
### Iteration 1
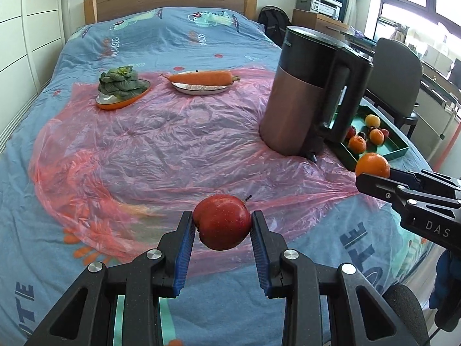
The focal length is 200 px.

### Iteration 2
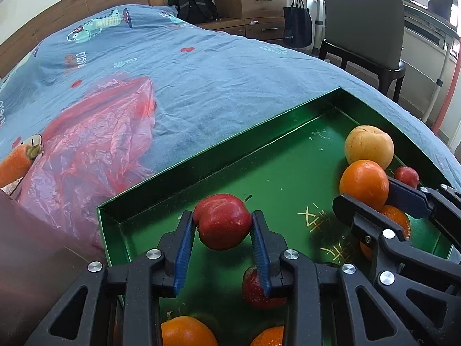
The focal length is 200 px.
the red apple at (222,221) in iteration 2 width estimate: 3.1 cm.
